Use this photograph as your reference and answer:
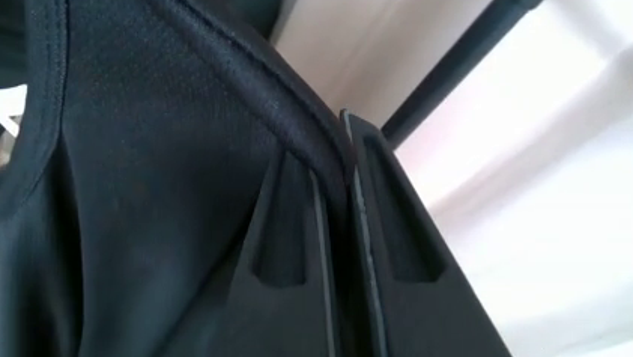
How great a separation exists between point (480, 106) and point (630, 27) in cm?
16.8

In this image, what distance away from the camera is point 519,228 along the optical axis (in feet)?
2.12

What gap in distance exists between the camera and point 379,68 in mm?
589

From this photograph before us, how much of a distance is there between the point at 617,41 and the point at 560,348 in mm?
460

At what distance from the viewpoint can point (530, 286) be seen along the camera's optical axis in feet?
2.28

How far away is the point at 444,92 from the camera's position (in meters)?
0.32

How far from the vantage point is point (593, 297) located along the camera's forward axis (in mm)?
635

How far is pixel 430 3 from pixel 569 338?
50.1 centimetres

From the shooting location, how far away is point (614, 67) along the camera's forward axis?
466 millimetres

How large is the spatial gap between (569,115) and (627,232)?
6.13 inches

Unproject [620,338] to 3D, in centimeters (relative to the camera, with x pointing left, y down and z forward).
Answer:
(-38.6, 20.2, 64.5)

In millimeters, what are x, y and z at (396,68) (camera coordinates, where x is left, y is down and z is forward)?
(-94, -132, 578)

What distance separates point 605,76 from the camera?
0.48 metres

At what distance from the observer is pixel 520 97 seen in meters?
0.54

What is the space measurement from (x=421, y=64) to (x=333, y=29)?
4.51 inches

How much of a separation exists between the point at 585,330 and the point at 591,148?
0.924 ft

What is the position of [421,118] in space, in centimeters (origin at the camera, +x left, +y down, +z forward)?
(-7.3, -4.3, 34.1)

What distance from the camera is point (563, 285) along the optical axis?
2.153ft
